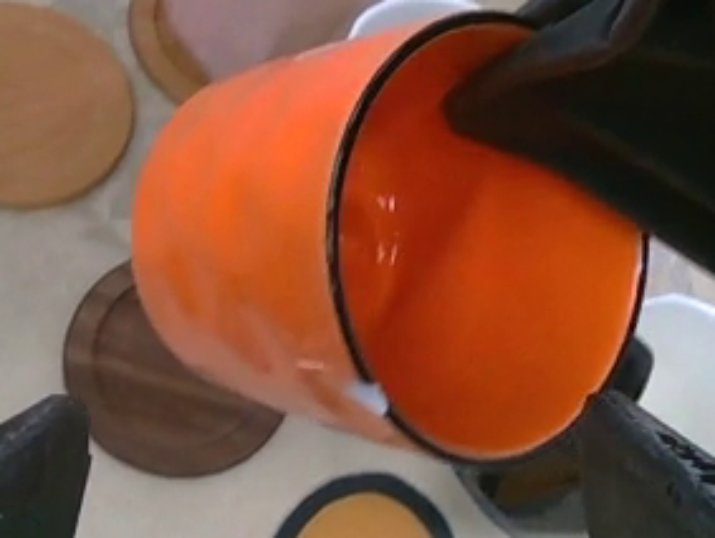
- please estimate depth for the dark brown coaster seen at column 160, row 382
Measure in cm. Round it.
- Around 38 cm.
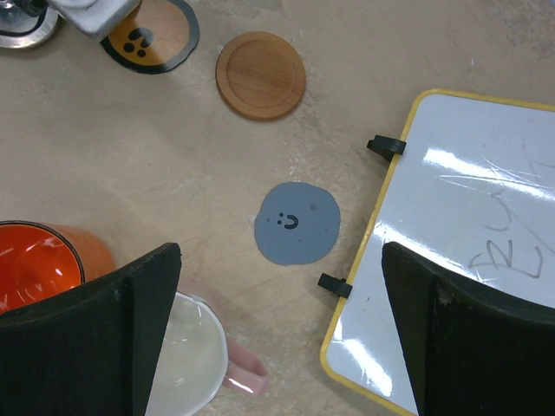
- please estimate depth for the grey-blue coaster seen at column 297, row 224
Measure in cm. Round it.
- Around 34 cm.
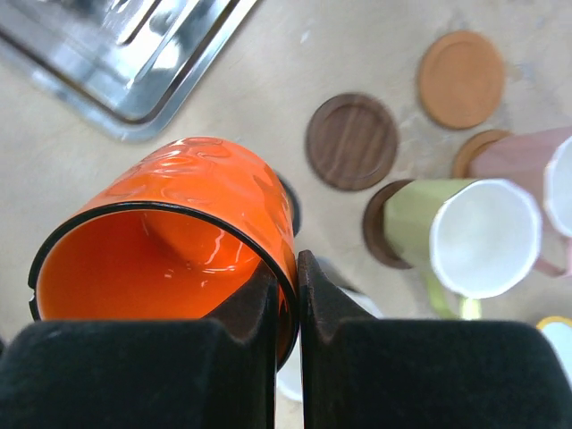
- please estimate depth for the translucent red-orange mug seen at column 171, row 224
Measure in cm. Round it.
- Around 17 cm.
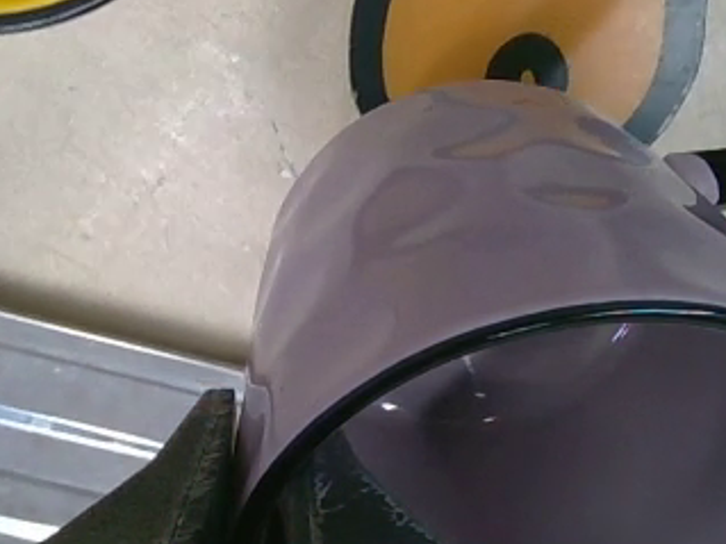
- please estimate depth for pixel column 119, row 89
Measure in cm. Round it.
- Around 21 cm.
